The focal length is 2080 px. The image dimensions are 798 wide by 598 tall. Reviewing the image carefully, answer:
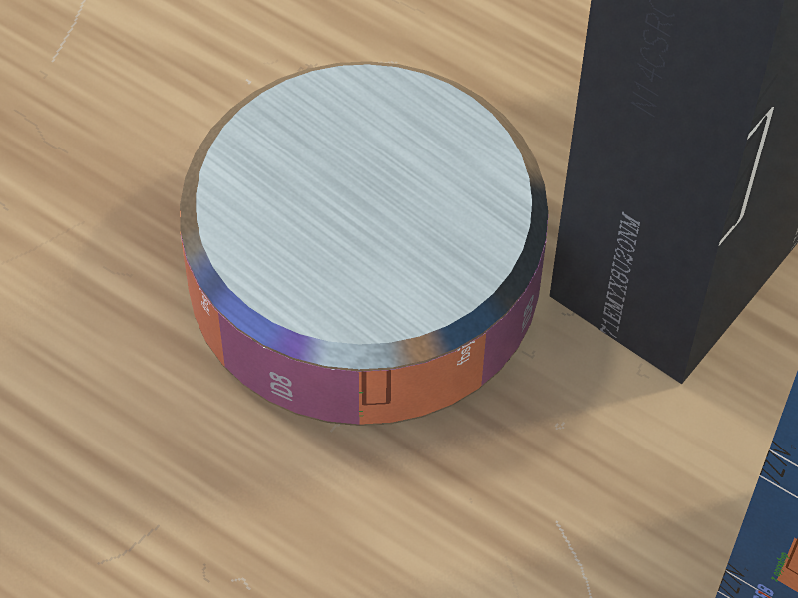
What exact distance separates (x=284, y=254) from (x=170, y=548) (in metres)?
0.071

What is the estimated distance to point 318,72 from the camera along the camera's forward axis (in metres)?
0.495

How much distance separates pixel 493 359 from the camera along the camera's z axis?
1.575 feet

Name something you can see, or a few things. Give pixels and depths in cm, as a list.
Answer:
- can [363,241]: 47.1 cm

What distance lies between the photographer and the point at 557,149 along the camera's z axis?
52.7 centimetres

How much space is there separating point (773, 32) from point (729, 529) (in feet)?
0.456

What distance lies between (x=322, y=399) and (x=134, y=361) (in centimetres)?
5.1

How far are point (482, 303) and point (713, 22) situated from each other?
0.329 ft

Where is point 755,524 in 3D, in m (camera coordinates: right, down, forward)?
(0.065, 0.041, 0.377)

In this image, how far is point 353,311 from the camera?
46.1 centimetres

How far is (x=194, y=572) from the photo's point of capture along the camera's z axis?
46.6cm

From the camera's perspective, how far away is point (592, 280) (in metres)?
0.485

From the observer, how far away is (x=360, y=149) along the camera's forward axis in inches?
19.04

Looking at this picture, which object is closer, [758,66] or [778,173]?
[758,66]

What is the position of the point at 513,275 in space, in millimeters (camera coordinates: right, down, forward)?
(26, -5, 467)

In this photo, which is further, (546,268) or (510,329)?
(546,268)

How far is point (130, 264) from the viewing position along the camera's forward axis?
50.8 cm

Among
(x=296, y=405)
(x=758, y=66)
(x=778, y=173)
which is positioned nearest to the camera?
(x=758, y=66)
